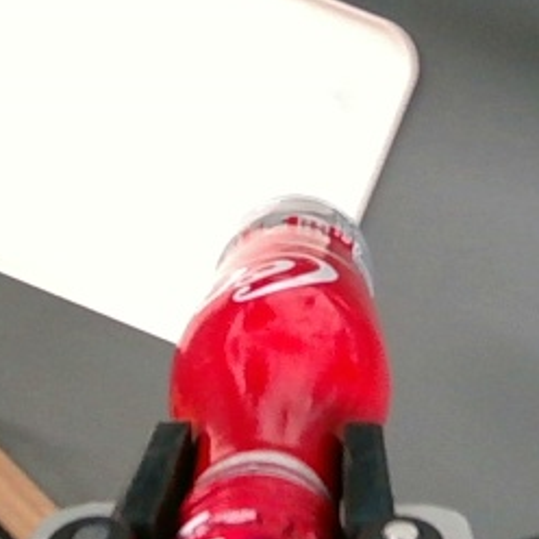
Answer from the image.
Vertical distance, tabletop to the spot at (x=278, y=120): 0 millimeters
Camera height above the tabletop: 598 millimeters
